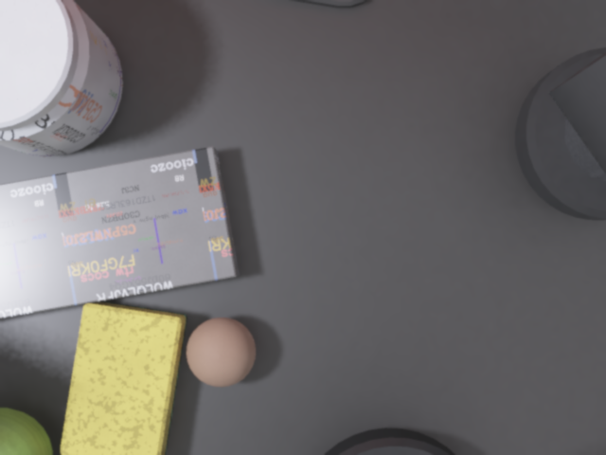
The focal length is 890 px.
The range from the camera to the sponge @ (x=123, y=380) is 50.6 centimeters.
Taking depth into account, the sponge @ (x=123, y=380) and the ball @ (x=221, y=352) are 6.0 centimeters apart.
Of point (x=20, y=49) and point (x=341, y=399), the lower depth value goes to point (x=20, y=49).
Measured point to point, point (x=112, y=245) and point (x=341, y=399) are 16.4 centimeters apart.
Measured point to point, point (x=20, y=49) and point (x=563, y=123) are 29.4 centimeters apart.
